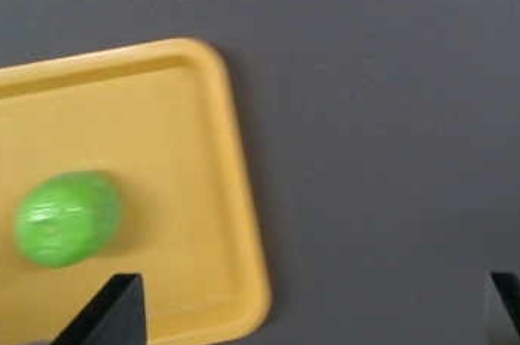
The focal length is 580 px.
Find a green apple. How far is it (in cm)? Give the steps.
Position in the image: (69, 218)
Endpoints: (47, 180), (86, 256)
Size in pixels = √((86 - 47)² + (256 - 180)²) = 85 px
Actual size ≈ 6.9 cm
Depth = focal length · actual size / size in pixels = 580 · 6.9 / 85 = 47.1 cm
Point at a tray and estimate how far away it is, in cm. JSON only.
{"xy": [143, 113], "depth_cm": 50.7}
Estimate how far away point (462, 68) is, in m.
0.53
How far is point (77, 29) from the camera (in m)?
0.50
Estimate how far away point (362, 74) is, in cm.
52.4
